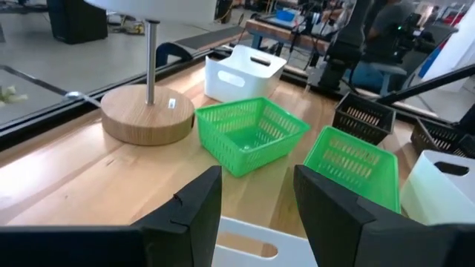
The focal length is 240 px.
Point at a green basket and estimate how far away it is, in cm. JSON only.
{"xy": [251, 133], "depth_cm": 44.1}
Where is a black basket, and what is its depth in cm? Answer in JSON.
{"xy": [372, 128], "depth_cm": 45.8}
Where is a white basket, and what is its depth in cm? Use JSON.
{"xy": [240, 78], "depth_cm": 47.4}
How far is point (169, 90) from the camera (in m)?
0.438
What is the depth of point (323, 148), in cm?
40.0
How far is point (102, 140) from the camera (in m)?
0.339
